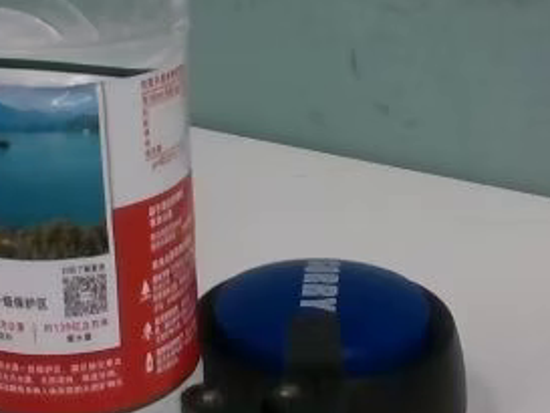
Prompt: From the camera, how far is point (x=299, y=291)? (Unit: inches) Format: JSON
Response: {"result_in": 14.0}

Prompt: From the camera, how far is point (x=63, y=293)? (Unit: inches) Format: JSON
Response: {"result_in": 11.1}

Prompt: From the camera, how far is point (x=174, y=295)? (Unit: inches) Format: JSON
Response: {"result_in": 11.9}

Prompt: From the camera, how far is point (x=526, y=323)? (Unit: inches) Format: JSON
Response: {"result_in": 16.9}

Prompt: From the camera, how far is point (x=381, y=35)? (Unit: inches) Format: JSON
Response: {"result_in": 22.2}

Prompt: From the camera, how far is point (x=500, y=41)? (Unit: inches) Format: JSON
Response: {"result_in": 21.0}

